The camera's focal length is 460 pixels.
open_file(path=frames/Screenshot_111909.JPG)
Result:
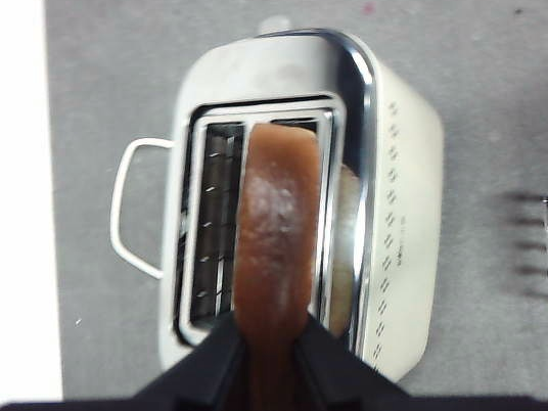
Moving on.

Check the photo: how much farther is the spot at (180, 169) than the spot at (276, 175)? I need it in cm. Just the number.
23.8

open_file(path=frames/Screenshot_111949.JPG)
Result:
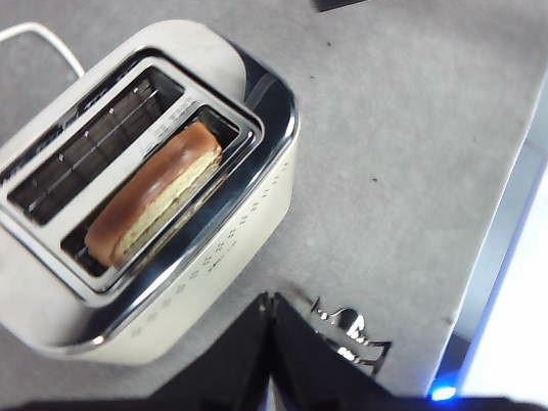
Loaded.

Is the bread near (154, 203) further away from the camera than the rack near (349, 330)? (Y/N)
N

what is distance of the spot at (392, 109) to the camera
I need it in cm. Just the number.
55.4

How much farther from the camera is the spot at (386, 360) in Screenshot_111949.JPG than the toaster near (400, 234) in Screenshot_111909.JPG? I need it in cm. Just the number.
15.0

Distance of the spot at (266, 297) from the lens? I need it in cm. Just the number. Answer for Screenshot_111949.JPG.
13.0

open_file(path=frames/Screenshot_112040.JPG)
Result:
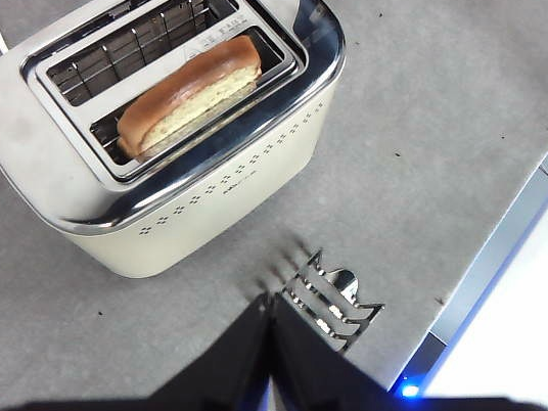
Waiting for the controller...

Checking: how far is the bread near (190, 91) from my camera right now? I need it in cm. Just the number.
27.4

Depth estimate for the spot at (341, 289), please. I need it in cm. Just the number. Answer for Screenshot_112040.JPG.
46.8

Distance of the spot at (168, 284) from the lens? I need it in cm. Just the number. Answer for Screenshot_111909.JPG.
33.5

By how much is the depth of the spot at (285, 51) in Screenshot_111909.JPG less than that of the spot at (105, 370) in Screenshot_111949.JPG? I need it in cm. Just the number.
15.5

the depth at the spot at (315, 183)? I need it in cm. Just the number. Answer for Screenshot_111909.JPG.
10.1

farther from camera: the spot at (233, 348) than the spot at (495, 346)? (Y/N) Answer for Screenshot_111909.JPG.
N

